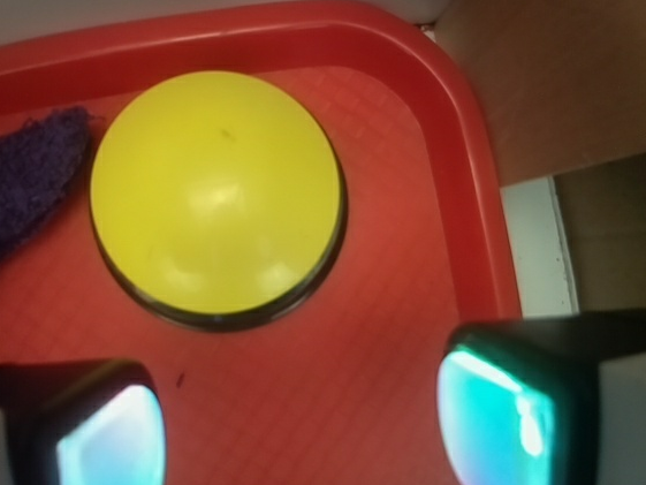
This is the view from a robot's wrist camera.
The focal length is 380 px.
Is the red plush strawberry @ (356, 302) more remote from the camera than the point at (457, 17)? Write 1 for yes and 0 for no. Not in frame.
I want to know how far the point at (223, 476) is from the camera. About 130 mm.
Is the button @ (219, 191) out past 50 mm from the camera? Write 1 for yes and 0 for no. 1
